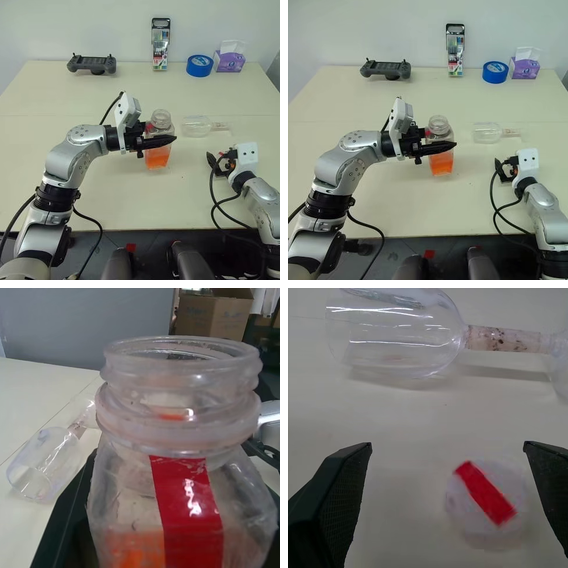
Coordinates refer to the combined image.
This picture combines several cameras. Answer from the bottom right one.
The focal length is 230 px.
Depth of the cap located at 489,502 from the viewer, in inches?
Around 4.2 inches.

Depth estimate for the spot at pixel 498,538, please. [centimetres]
Maybe 10.2 centimetres.

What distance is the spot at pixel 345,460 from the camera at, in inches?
2.9 inches or so.

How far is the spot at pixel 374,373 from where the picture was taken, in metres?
It's about 0.199 metres away.

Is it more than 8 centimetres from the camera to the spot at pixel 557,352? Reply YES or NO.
YES

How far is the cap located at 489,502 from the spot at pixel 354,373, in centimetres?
15.3 centimetres or so.

